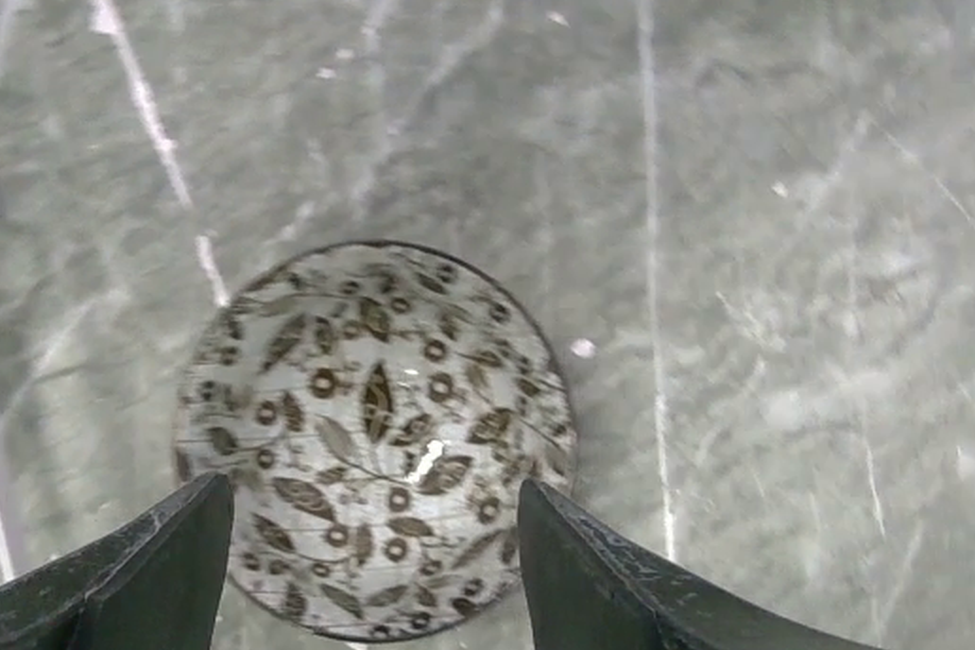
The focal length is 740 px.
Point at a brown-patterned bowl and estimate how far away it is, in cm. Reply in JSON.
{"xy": [375, 393], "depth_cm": 26.3}
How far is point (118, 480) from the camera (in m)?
0.27
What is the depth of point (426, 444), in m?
0.26
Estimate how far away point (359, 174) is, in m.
0.28
